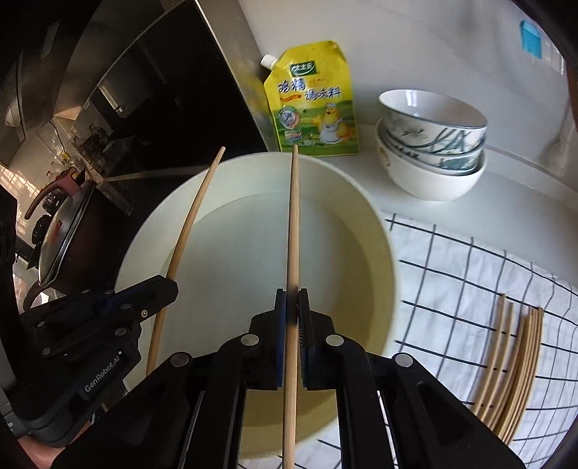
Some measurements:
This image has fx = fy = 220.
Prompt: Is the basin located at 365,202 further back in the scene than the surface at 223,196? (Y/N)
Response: N

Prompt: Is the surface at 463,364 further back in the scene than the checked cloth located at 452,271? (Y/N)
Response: N

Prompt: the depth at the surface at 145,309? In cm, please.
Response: around 12 centimetres

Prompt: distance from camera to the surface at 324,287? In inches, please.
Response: around 8 inches

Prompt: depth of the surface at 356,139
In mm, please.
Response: around 289 millimetres

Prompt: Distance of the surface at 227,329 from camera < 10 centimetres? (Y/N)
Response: N

